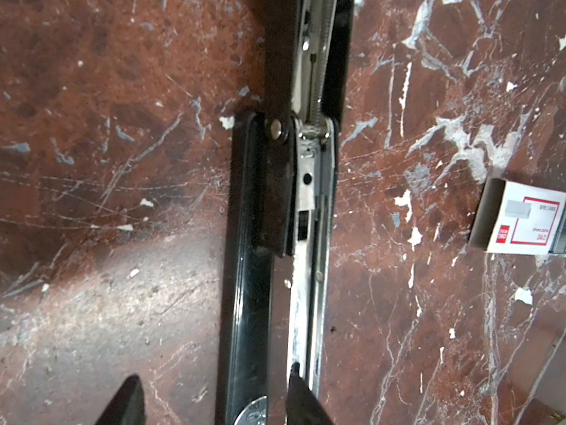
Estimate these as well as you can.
1. Checking: how far is pixel x=470, y=320 from my camera right now? No need to be exact.
About 26 cm.
2. What distance is there between pixel x=470, y=320 and pixel x=378, y=100? No need to be exact.
About 16 cm.
3. How far is it from pixel x=318, y=129 over to pixel x=141, y=142? No need to be exact.
About 6 cm.
4. Straight-line distance, pixel x=497, y=216 to pixel x=505, y=363? No need to be exact.
About 14 cm.
5. Range to pixel x=505, y=363? No need to be exact.
About 30 cm.
6. Am I right that pixel x=541, y=204 is closer to the camera than pixel x=378, y=100, or not? Return a boolean.
False
7. Give me the range from the camera to pixel x=318, y=129. No need to be exact.
About 12 cm.
